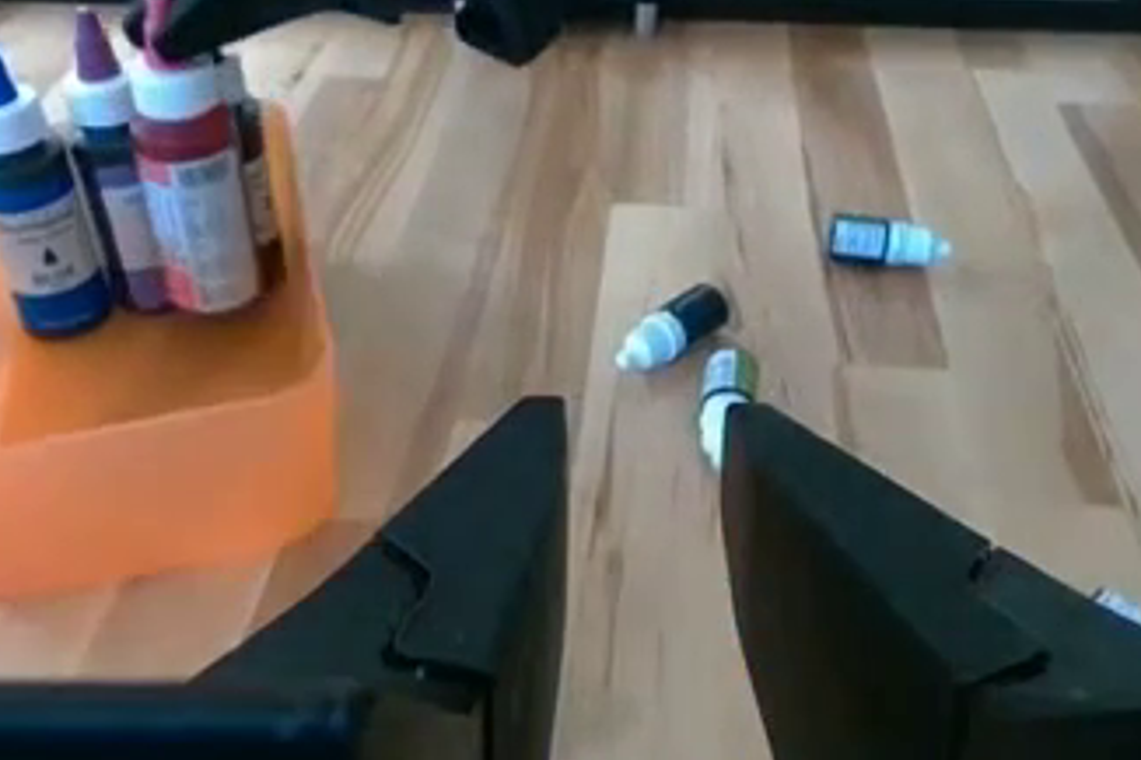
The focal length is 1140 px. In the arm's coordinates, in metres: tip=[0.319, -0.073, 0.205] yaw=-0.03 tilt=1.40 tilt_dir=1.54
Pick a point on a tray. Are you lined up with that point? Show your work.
Tray: at (113, 436)
Where the gripper would land if lowered straight down: below the picture
Error right in the picture ~ -0.130 m
Error up in the picture ~ 0.157 m
Picture right, in the arm's axes = (cos(yaw), sin(yaw)) = (cos(-0.03), sin(-0.03)) = (1.000, -0.030)
Picture up, in the arm's axes = (-sin(yaw), cos(yaw)) = (0.030, 1.000)
Move = error right * picture right + error up * picture up = -0.130 * (1.000, -0.030) + 0.157 * (0.030, 1.000) = (-0.125, 0.161) m
Goal = tip + move = (0.319, -0.073) + (-0.125, 0.161) = (0.194, 0.088) m
Distance to move = sqrt((-0.125)**2 + 0.161**2) = 0.204 m
Lined up (within 0.02 m)? 0.204 >= 0.02, so no
